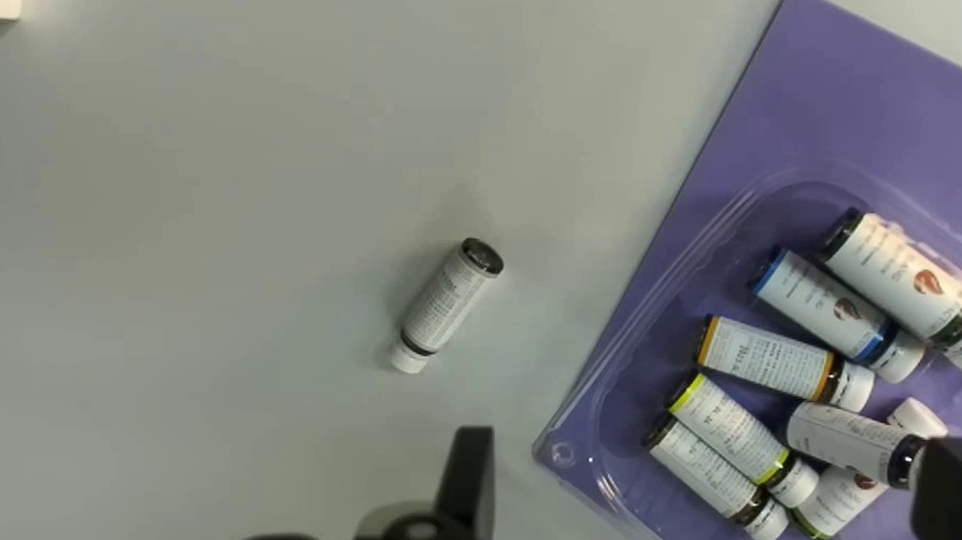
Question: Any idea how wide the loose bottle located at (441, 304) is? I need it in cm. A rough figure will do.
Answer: about 3 cm

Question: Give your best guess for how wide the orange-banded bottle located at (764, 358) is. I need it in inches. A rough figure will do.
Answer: about 1 in

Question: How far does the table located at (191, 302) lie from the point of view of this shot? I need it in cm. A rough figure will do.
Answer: about 47 cm

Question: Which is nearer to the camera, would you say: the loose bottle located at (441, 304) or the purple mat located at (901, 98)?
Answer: the purple mat

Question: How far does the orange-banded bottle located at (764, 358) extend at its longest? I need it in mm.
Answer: about 77 mm

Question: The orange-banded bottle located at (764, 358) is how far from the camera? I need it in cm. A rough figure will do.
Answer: about 35 cm

